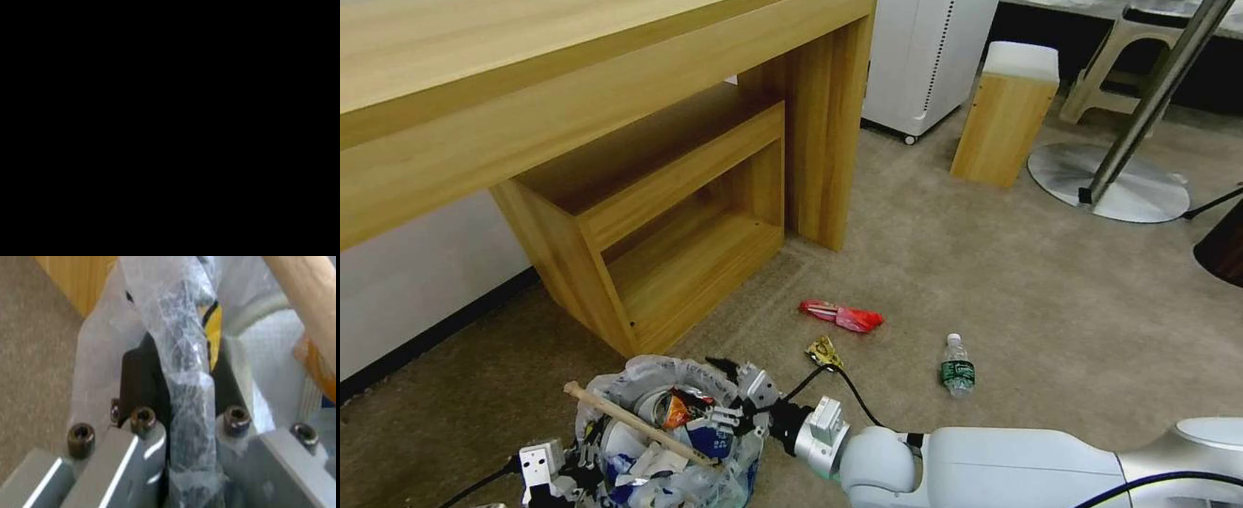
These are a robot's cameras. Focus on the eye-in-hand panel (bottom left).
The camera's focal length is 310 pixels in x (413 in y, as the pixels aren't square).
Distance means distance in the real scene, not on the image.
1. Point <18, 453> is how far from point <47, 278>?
approx. 10.0 in
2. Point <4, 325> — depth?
approx. 18.0 in
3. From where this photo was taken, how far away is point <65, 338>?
approx. 18.8 in
